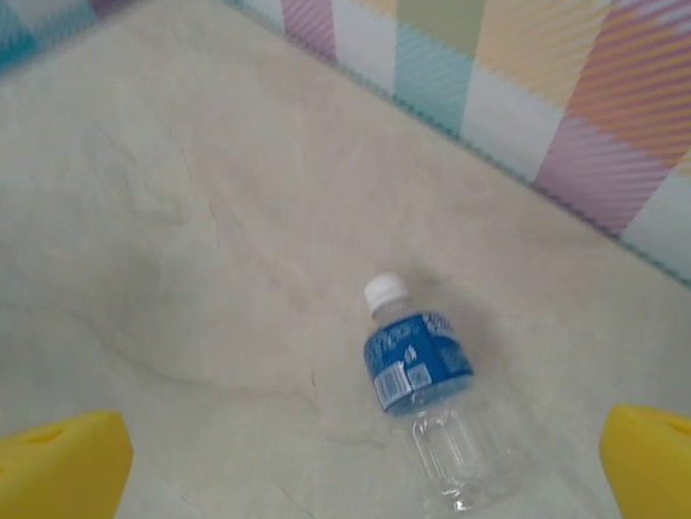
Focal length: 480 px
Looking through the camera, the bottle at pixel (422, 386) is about 28.4 cm away.
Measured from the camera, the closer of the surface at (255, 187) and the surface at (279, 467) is the surface at (279, 467).
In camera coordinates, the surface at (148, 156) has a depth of 47.5 cm.
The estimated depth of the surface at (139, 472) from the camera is 33.2 cm.
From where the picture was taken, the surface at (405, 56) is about 45.0 cm away.
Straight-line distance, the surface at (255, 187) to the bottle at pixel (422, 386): 25.3 cm.
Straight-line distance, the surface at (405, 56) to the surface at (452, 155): 10.5 cm.
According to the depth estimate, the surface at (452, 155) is 44.8 cm from the camera.
